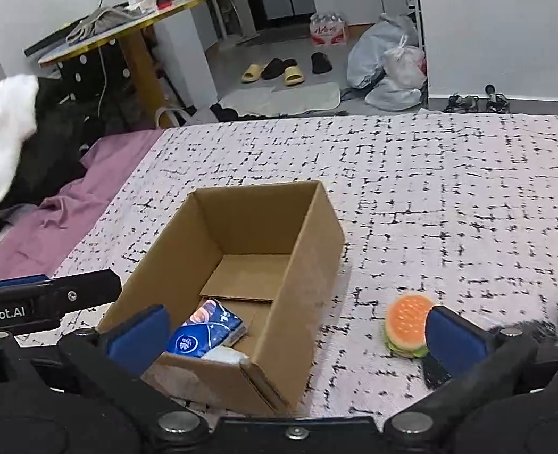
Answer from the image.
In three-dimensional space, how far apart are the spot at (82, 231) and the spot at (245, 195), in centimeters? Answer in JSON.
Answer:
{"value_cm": 38.1}
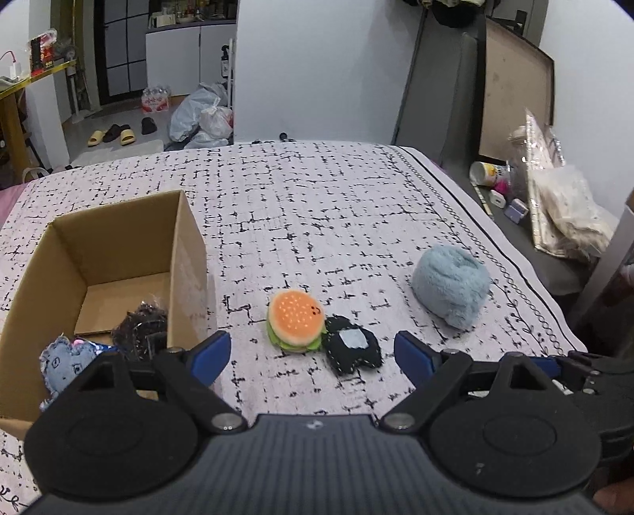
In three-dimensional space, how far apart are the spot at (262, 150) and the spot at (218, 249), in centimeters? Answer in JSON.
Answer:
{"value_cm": 27.8}
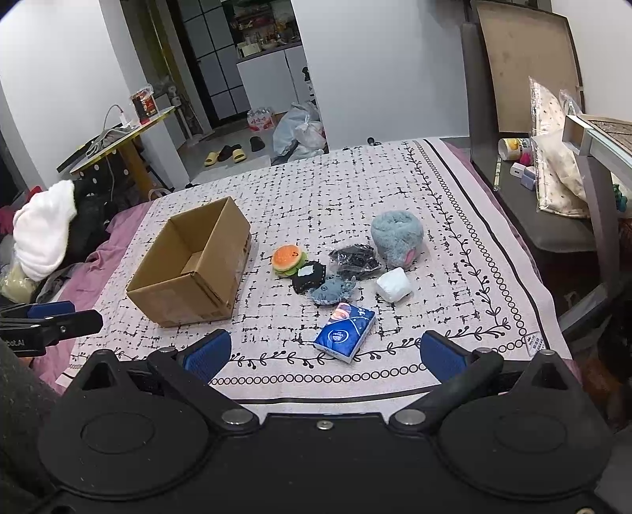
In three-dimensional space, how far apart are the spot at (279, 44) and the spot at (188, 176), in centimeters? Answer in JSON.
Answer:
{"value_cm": 155.9}
